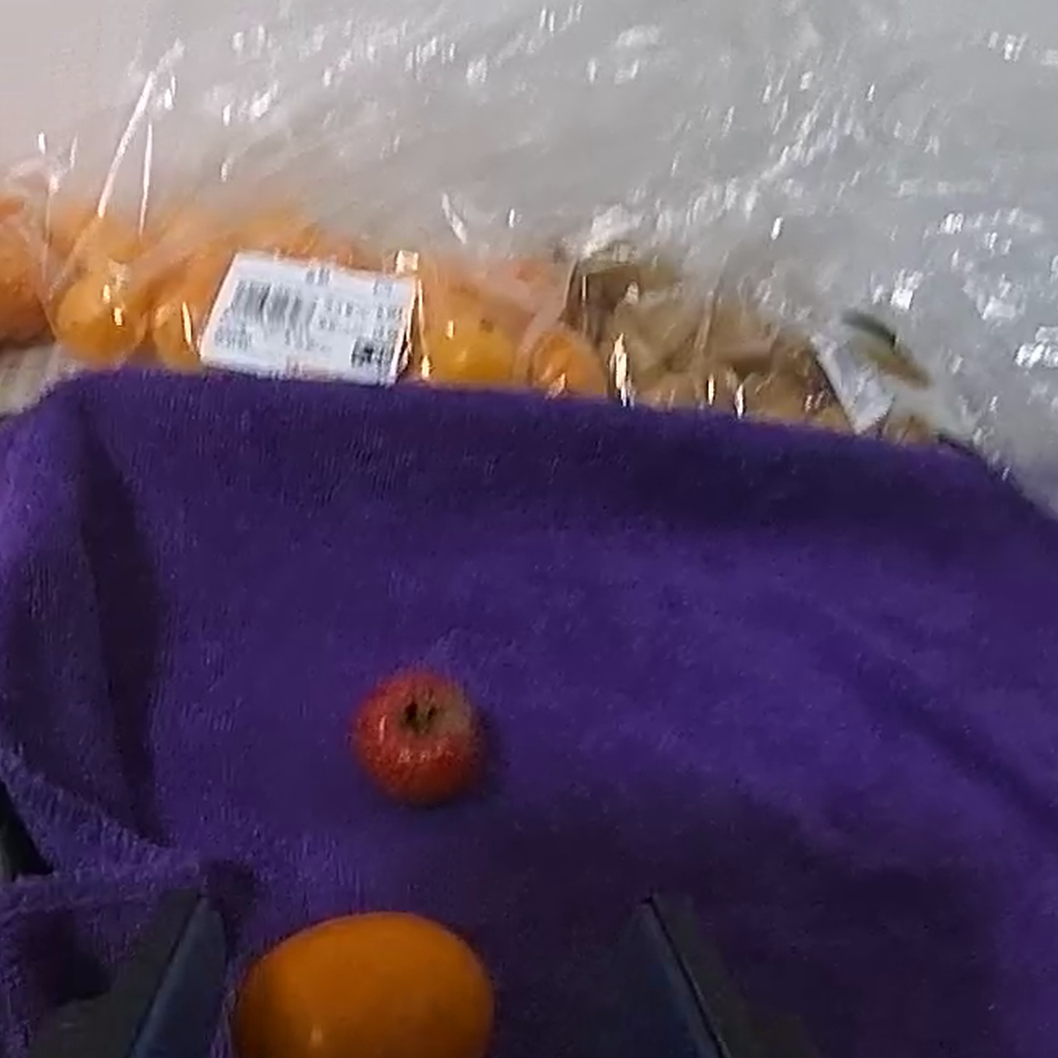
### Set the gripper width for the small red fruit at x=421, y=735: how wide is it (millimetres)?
Somewhere near 21 mm.

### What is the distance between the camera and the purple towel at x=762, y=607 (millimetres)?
Depth: 243 mm.

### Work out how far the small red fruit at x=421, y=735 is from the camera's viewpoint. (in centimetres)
Somewhere near 17.0 cm.

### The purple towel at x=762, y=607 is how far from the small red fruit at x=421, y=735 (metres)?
They're about 0.116 m apart.

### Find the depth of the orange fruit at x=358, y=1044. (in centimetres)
I'd say 12.0 cm.

